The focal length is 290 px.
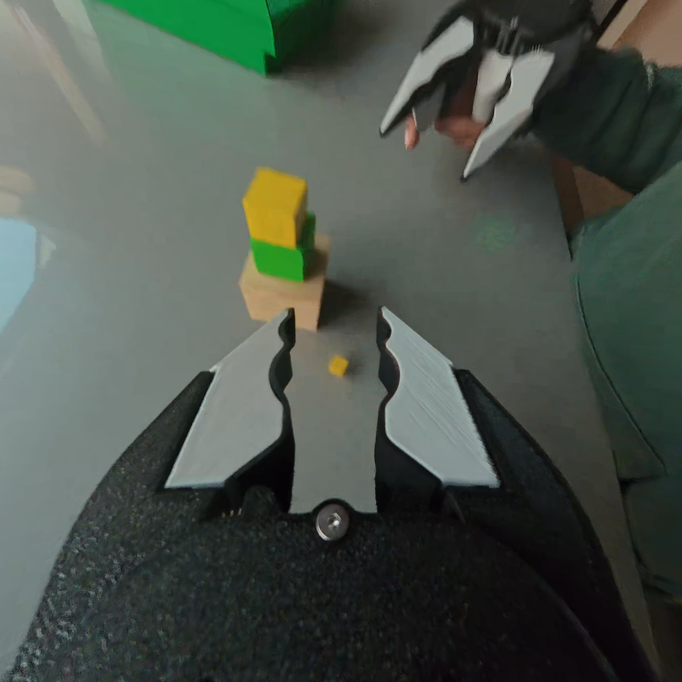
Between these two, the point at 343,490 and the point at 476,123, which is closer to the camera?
the point at 343,490

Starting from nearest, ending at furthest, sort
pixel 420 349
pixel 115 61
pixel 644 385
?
pixel 420 349 < pixel 644 385 < pixel 115 61

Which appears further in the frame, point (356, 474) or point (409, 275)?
point (409, 275)

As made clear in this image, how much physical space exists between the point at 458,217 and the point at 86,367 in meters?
0.343

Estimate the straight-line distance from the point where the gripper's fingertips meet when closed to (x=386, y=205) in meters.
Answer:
0.188

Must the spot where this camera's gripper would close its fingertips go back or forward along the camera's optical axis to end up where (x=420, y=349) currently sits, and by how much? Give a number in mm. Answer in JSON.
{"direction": "back", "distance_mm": 47}

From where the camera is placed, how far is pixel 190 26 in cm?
32.2

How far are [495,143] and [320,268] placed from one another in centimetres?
16.0

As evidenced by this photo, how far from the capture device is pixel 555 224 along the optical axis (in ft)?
1.016

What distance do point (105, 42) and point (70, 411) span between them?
16.22 inches

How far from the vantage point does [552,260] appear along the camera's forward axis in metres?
0.290

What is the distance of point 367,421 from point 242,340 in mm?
111

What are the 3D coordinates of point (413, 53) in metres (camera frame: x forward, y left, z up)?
(0.399, -0.102, 0.402)

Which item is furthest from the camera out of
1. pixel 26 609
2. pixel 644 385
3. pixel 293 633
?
pixel 644 385

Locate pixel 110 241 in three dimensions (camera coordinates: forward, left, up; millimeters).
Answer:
(231, 186, 80)

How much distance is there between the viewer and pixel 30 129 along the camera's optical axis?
0.858 feet

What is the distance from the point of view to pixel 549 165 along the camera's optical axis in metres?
0.344

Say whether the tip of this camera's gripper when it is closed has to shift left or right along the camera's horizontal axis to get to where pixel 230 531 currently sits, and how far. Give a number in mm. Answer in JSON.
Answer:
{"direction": "left", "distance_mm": 20}

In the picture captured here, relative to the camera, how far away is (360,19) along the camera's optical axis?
41.4cm

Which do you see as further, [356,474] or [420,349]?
[356,474]

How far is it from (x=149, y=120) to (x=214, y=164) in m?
0.086

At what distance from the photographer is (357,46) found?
386 mm

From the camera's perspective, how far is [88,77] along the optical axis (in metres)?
0.296

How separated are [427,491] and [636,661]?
3.5 centimetres

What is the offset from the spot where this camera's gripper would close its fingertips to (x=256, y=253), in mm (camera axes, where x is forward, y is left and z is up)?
(12, 48, 36)

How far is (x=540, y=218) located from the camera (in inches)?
12.22

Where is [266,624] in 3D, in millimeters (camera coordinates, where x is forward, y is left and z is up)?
(41, 11, -40)
